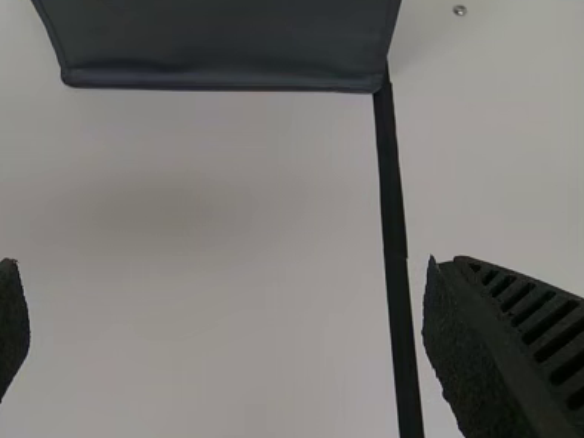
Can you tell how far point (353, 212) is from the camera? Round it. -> 49 cm
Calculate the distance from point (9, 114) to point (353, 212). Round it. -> 32 cm
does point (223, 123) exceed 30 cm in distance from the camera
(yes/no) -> Yes
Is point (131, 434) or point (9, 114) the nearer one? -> Point (131, 434)
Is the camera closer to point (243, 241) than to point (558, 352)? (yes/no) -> No
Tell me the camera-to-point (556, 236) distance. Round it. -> 49 cm
